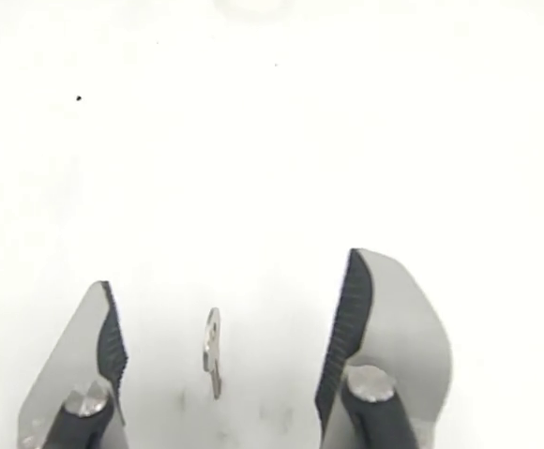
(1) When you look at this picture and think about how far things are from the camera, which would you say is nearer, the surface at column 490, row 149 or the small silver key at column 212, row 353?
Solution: The small silver key at column 212, row 353.
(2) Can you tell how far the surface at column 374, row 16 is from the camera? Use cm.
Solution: About 21.5 centimetres.
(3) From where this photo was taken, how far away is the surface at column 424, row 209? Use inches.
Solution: About 7.1 inches.
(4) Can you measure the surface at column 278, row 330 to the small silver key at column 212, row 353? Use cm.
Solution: About 2.4 centimetres.
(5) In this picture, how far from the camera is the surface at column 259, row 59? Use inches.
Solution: About 7.8 inches.
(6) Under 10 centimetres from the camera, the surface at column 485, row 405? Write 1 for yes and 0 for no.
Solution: 0
